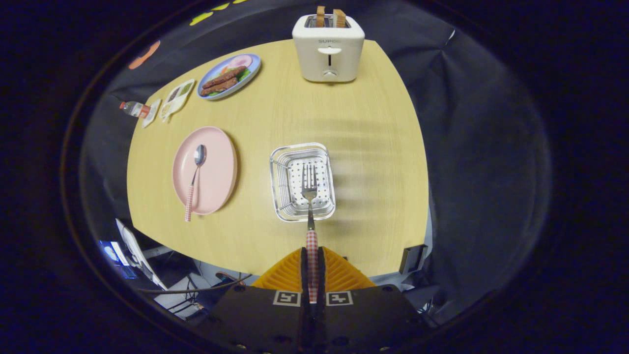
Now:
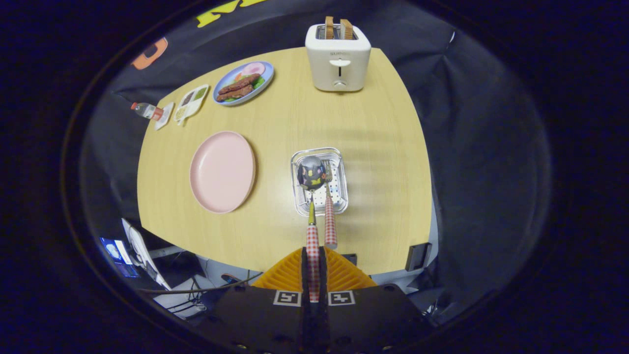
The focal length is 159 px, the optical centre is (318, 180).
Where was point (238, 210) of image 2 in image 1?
[222, 210]
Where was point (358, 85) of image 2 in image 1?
[350, 75]
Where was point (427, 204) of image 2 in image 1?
[423, 204]
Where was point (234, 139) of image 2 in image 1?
[215, 134]
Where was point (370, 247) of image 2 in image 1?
[362, 250]
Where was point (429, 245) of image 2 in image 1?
[425, 247]
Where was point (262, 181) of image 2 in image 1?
[245, 179]
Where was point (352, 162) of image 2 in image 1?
[341, 159]
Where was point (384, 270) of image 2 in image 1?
[376, 273]
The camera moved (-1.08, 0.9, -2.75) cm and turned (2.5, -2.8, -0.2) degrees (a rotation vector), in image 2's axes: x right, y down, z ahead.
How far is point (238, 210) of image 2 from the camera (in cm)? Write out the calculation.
In image 1: (222, 210)
Lens distortion: too large to triangulate
Depth by eye ≈ 32.4 cm
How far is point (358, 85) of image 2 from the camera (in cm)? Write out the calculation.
In image 1: (350, 75)
Lens distortion: too large to triangulate
Depth by eye ≈ 29.9 cm
